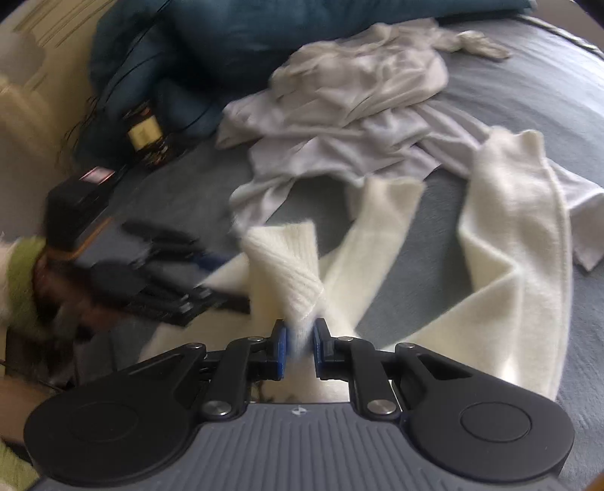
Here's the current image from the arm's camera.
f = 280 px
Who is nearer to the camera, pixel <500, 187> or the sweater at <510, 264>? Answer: sweater at <510, 264>
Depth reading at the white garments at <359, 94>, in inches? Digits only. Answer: 13.7
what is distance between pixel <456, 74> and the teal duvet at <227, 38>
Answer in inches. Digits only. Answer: 16.5
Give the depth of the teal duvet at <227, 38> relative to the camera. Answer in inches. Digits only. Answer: 15.3
